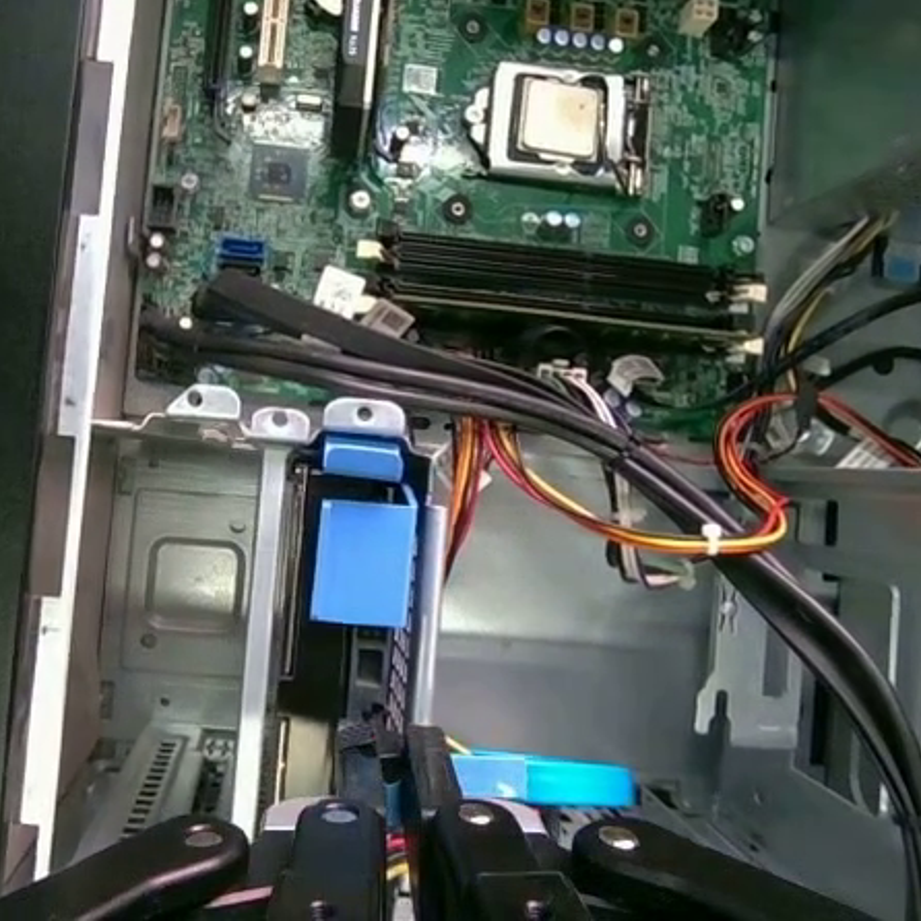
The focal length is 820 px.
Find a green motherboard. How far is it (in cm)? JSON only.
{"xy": [248, 166], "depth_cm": 31.7}
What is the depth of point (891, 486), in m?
0.247
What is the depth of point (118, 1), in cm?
16.6
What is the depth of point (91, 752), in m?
0.303
